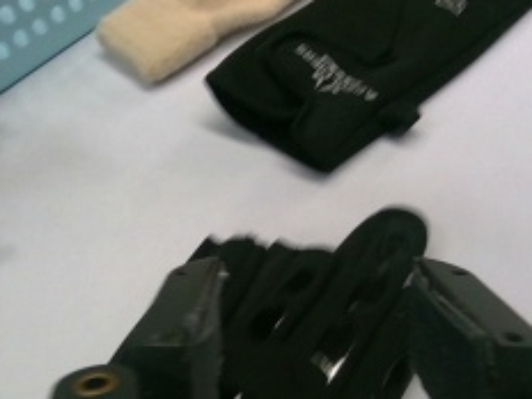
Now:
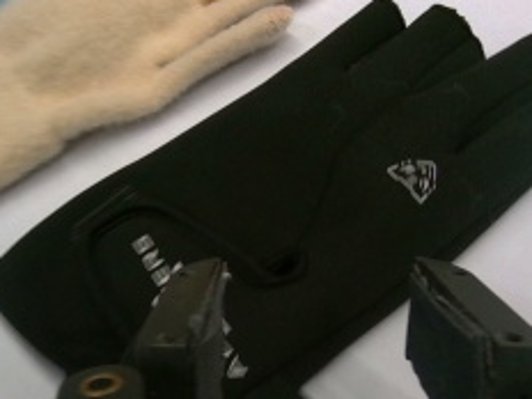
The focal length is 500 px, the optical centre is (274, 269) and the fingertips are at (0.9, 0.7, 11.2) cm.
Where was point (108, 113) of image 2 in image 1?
[246, 15]
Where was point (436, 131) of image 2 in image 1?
out of view
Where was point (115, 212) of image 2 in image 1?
[282, 36]
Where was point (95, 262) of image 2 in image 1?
[274, 62]
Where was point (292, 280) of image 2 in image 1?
[390, 61]
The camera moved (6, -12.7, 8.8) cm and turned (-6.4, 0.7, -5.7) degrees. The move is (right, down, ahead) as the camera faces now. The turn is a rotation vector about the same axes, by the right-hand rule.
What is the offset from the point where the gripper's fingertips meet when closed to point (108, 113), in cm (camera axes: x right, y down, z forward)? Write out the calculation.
Same point in image 1: (246, 15)
Lens distortion: small
Corrected for the turn = (246, 15) rotated by (6.4, -0.7, 5.7) degrees = (268, -62)
Shift in y = -62 − 113 = -175 px
Pixels from centre = -62 − 269 = -331 px
Depth = (focal length × move down − pixels from centre × move ahead) ÷ shift = (500 × (-12.7) − (-331) × 8.8) ÷ (-175) = (-6350 − (-2912.8)) ÷ (-175) = -3437.2 ÷ (-175) = 19.6 cm
Right of the camera = (x − centre x) × depth ÷ focal length = (108 − 274) × 19.6 ÷ 500 = -6.5 cm
Down from the camera = (y − centre y) × depth ÷ focal length = (113 − 269) × 19.6 ÷ 500 = -6.1 cm
Offset = (right, down, depth) − fingertips = (-6.5, -6.1, 19.6) − (0.9, 0.7, 11.2) = (-7.4, -6.8, 8.4) cm
Between the fingers? no
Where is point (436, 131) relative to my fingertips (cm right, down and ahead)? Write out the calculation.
Same point in image 1: out of view, so can't triangulate
Estimated depth ≈ 15.7 cm
Right of the camera = (x − centre x) × depth ÷ focal length = (436 − 274) × 15.7 ÷ 500 = 5.1 cm
Down from the camera = (y − centre y) × depth ÷ focal length = (131 − 269) × 15.7 ÷ 500 = -4.3 cm
Offset = (right, down, depth) − fingertips = (5.1, -4.3, 15.7) − (0.9, 0.7, 11.2) = (4.2, -5.0, 4.5) cm
Between the fingers? no
